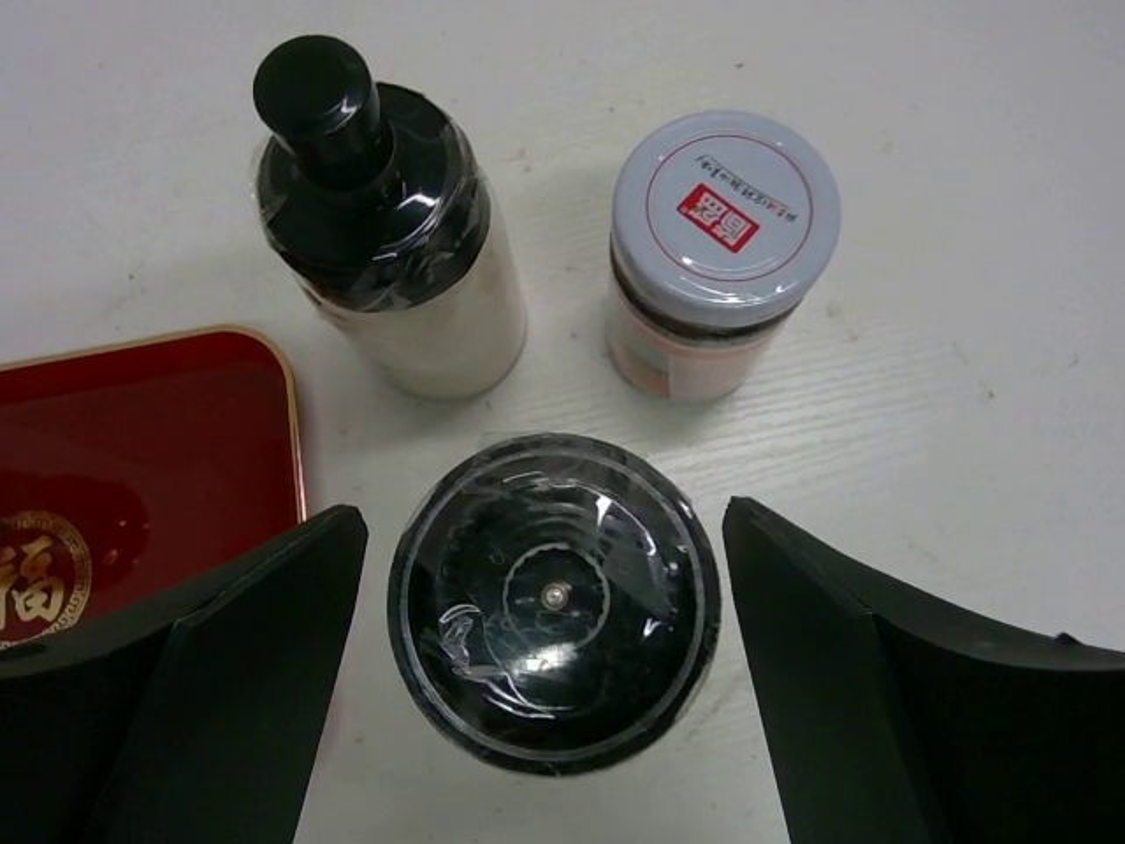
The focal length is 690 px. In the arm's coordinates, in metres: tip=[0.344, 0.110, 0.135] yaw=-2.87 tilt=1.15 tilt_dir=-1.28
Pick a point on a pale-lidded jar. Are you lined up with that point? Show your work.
Pale-lidded jar: pixel (721, 247)
Going straight down, the gripper lands at: (542, 517)
Offset right in the picture ≈ 0.046 m
Offset up in the picture ≈ 0.073 m
Picture right, in the arm's axes = (cos(yaw), sin(yaw)) = (cos(-2.87), sin(-2.87)) = (-0.963, -0.268)
Picture up, in the arm's axes = (-sin(yaw), cos(yaw)) = (0.268, -0.963)
Move = offset right × picture right + offset up × picture up = 0.046 × (-0.963, -0.268) + 0.073 × (0.268, -0.963) = (-0.025, -0.083) m
Goal = tip + move = (0.344, 0.110) + (-0.025, -0.083) = (0.319, 0.027) m
Length of the move = √((-0.025)² + (-0.083)²) = 0.087 m
Lined up (within 0.02 m)? 0.087 ≥ 0.02, so no
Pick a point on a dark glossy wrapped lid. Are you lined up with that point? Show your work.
Dark glossy wrapped lid: pixel (554, 598)
Going straight down, the gripper lands at: (542, 517)
Offset right in the picture ≈ 0.004 m
Offset up in the picture ≈ -0.018 m
Picture right, in the arm's axes = (cos(yaw), sin(yaw)) = (cos(-2.87), sin(-2.87)) = (-0.963, -0.268)
Picture up, in the arm's axes = (-sin(yaw), cos(yaw)) = (0.268, -0.963)
Move = offset right × picture right + offset up × picture up = 0.004 × (-0.963, -0.268) + (-0.018) × (0.268, -0.963) = (-0.009, 0.016) m
Goal = tip + move = (0.344, 0.110) + (-0.009, 0.016) = (0.335, 0.126) m
Length of the move = √((-0.009)² + 0.016²) = 0.018 m
Lined up (within 0.02 m)? 0.018 < 0.02, so yes
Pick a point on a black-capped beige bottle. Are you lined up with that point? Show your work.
Black-capped beige bottle: pixel (396, 247)
Going straight down, the gripper lands at: (542, 517)
Offset right in the picture ≈ -0.035 m
Offset up in the picture ≈ 0.068 m
Picture right, in the arm's axes = (cos(yaw), sin(yaw)) = (cos(-2.87), sin(-2.87)) = (-0.963, -0.268)
Picture up, in the arm's axes = (-sin(yaw), cos(yaw)) = (0.268, -0.963)
Move = offset right × picture right + offset up × picture up = -0.035 × (-0.963, -0.268) + 0.068 × (0.268, -0.963) = (0.052, -0.056) m
Goal = tip + move = (0.344, 0.110) + (0.052, -0.056) = (0.396, 0.054) m
Length of the move = √(0.052² + (-0.056)²) = 0.076 m
Lined up (within 0.02 m)? 0.076 ≥ 0.02, so no
